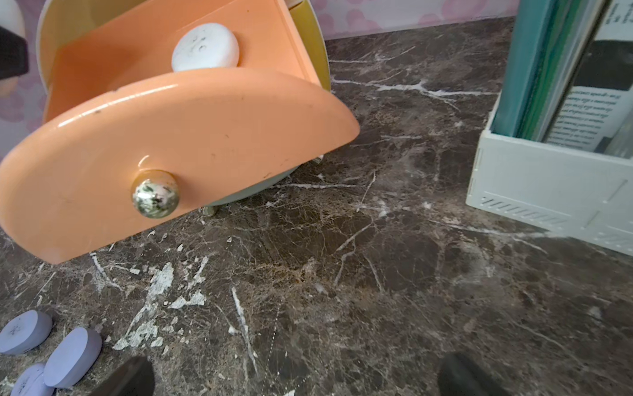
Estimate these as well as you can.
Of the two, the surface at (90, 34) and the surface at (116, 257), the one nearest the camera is the surface at (90, 34).
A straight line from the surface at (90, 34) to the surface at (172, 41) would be 0.06 m long.
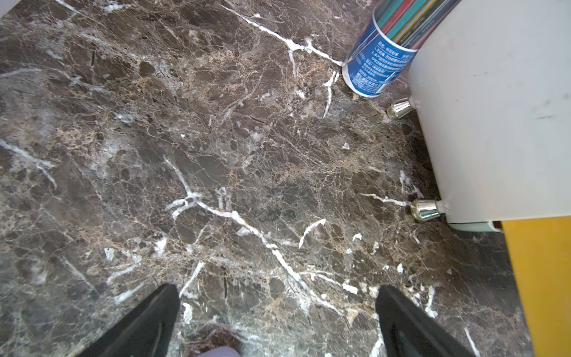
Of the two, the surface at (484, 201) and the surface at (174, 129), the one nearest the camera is the surface at (484, 201).
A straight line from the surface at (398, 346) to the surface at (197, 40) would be 0.31 m long.
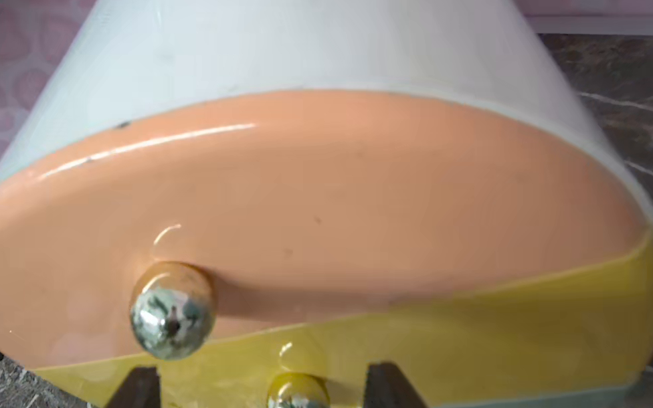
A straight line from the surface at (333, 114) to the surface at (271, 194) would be 0.02 m long.
